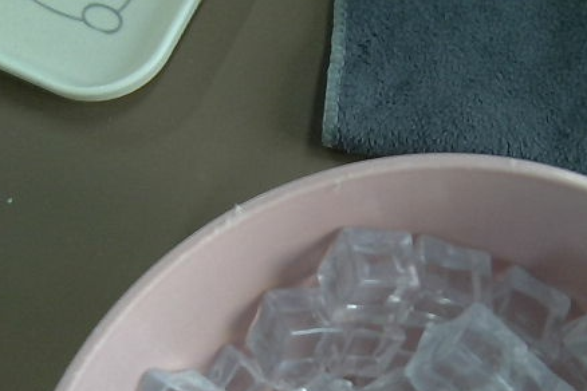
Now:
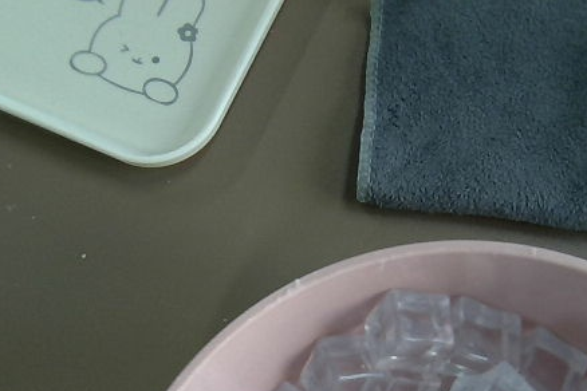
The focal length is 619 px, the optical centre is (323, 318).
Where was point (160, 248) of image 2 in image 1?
[98, 193]
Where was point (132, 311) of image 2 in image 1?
[64, 263]
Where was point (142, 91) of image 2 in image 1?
[81, 17]
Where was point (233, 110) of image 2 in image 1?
[185, 42]
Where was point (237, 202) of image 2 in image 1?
[188, 144]
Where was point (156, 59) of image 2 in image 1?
out of view
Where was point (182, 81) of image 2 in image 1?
[128, 7]
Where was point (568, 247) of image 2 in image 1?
hidden
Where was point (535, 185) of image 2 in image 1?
[518, 130]
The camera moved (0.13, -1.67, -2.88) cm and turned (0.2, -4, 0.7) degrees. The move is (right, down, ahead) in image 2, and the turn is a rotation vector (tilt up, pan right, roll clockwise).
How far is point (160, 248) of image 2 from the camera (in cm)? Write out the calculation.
Match in image 1: (98, 193)
Lens distortion: small
Without the rotation = (98, 193) rotated by (-0.2, 4, -0.7) degrees = (144, 200)
Disparity in y = 200 − 248 = -48 px
Pixels from centre = 200 − 318 = -118 px
Depth = (focal length × move down − pixels from centre × move ahead) / disparity = (619 × (-1.67) − (-118) × (-2.88)) / (-48) = (-1033.73 − 339.84) / (-48) = -1373.57 / (-48) = 28.6 cm
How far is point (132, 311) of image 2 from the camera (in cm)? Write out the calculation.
Match in image 1: (64, 263)
Lens distortion: small
Without the rotation = (64, 263) rotated by (-0.2, 4, -0.7) degrees = (113, 269)
Disparity in y = 269 − 311 = -42 px
Pixels from centre = 269 − 318 = -49 px
Depth = (focal length × move down − pixels from centre × move ahead) / disparity = (619 × (-1.67) − (-49) × (-2.88)) / (-42) = (-1033.73 − 141.12) / (-42) = -1174.85 / (-42) = 28.0 cm
